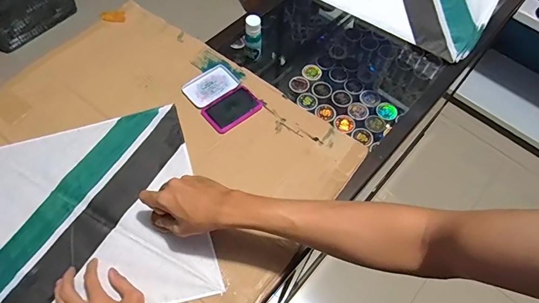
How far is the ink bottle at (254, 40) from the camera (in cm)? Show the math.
Endpoints: (253, 14), (253, 60)
True size ≈ 9.0 cm
Size in the image = 60 − 14 = 46 px
Focal length ≈ 370 px
Distance = focal length × true size / size in the image = 370 × 9.0 / 46 = 72.4 cm
